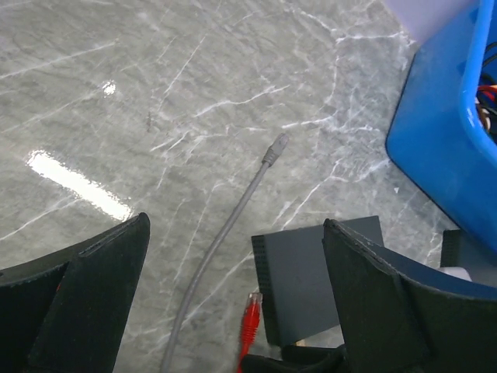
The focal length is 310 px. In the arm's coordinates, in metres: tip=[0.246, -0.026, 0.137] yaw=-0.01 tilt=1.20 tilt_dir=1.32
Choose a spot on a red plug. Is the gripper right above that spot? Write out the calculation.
Red plug: pixel (252, 311)
Where the gripper would land: (164, 241)
Gap right in the picture ≈ 0.083 m
Gap up in the picture ≈ -0.060 m
Picture right, in the arm's axes = (cos(yaw), sin(yaw)) = (cos(-0.01), sin(-0.01)) = (1.000, -0.010)
Picture up, in the arm's axes = (-sin(yaw), cos(yaw)) = (0.010, 1.000)
Move = gap right × picture right + gap up × picture up = 0.083 × (1.000, -0.010) + (-0.060) × (0.010, 1.000) = (0.082, -0.061) m
New position = tip + move = (0.246, -0.026) + (0.082, -0.061) = (0.328, -0.087) m
Distance to move = √(0.082² + (-0.061)²) = 0.102 m
Lined up (within 0.02 m)? 0.102 ≥ 0.02, so no
